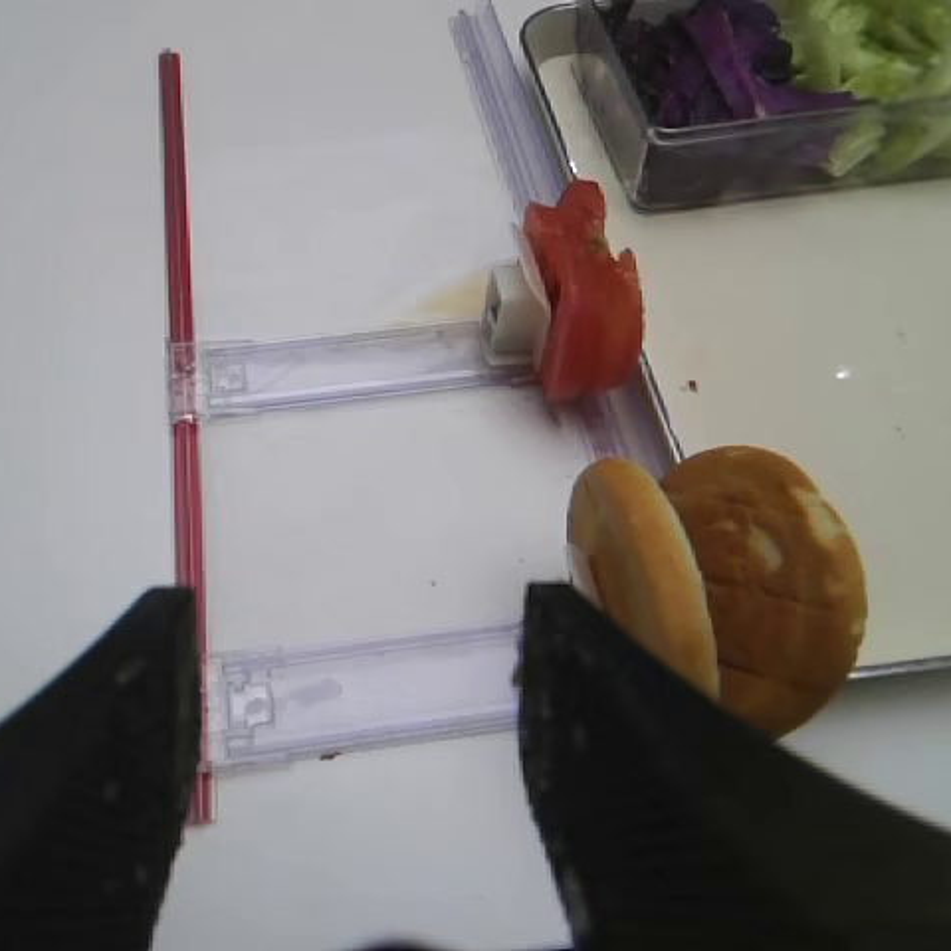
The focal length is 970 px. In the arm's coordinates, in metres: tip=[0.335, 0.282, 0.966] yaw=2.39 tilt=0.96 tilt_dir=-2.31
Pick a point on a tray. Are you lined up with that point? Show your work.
Tray: at (817, 335)
Going straight down, the gripper lands at: (363, 907)
Gap right in the image ≈ 0.196 m
Gap up in the image ≈ 0.218 m
Image right, in the arm's axes = (cos(yaw), sin(yaw)) = (cos(2.39), sin(2.39)) = (-0.731, 0.683)
Image up, in the arm's axes = (-sin(yaw), cos(yaw)) = (-0.683, -0.731)
Move = gap right * image right + gap up * image up = 0.196 * (-0.731, 0.683) + 0.218 * (-0.683, -0.731) = (-0.292, -0.025) m
New position = tip + move = (0.335, 0.282) + (-0.292, -0.025) = (0.043, 0.257) m
Distance to move = sqrt((-0.292)^2 + (-0.025)^2) = 0.293 m
Lined up (within 0.02 m)? 0.293 >= 0.02, so no
